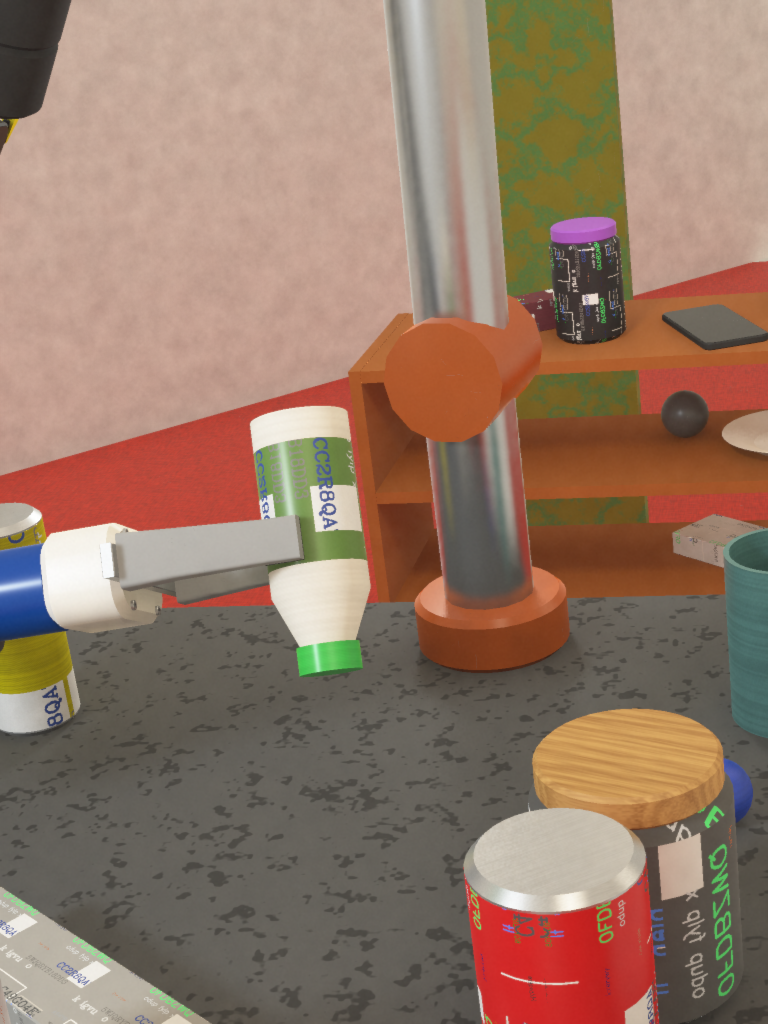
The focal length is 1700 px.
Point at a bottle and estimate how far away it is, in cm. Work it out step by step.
Location: (330, 532)
Edges: (297, 408), (331, 674)
Span in pixels = sqrt((331 - 297)**2 + (674 - 408)**2) = 268 px
True span ~ 12.5 cm
Distance from the camera = focal length * true span / span in pixels = 1700 * 12.5 / 268 = 79.3 cm
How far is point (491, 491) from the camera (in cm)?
100.9
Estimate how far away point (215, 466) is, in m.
3.982
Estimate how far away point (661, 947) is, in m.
0.683
